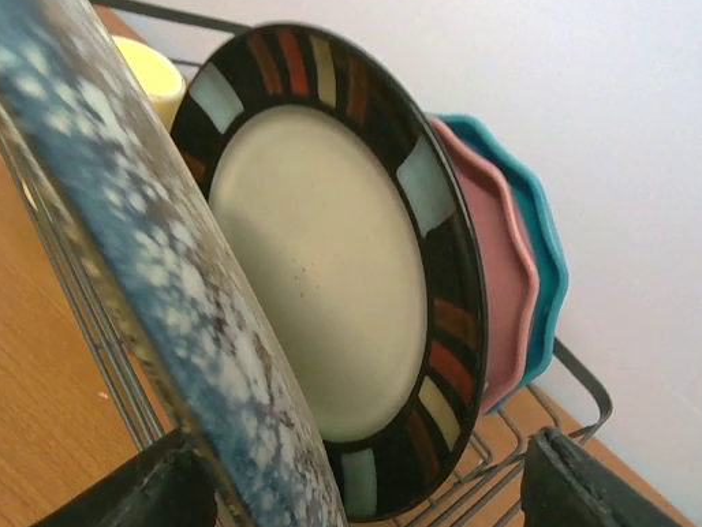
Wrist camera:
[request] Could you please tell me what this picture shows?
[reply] It shows a close-up of several colourful dishes standing in a metal wire rack on a wooden surface, against a pale wall.
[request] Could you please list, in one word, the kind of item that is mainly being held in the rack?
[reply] Plates
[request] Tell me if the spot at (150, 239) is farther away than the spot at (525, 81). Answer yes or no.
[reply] No.
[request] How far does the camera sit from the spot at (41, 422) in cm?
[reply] About 26.8 centimetres.
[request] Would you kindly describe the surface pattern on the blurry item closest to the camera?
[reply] Mottled blue-grey and white speckles
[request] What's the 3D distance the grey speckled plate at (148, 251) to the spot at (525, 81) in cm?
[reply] About 40.9 centimetres.
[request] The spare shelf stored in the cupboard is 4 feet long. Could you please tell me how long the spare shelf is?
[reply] 4 feet
